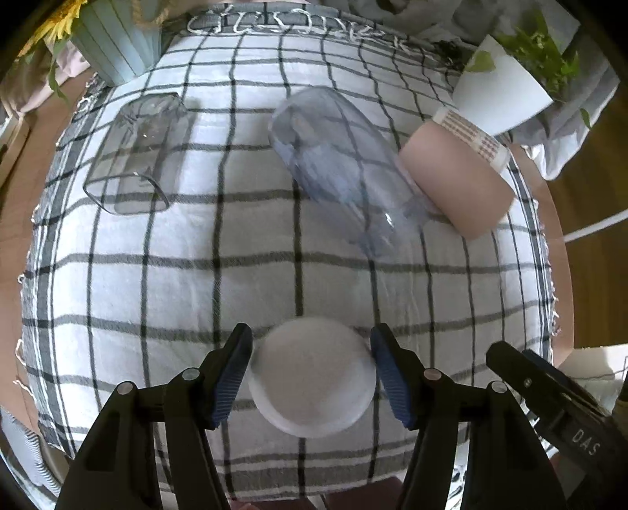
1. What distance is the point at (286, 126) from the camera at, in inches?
5
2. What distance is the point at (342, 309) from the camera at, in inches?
7
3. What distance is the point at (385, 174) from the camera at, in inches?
5
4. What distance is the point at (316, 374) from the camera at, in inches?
4
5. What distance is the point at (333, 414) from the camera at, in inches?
4
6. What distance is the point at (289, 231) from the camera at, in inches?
7
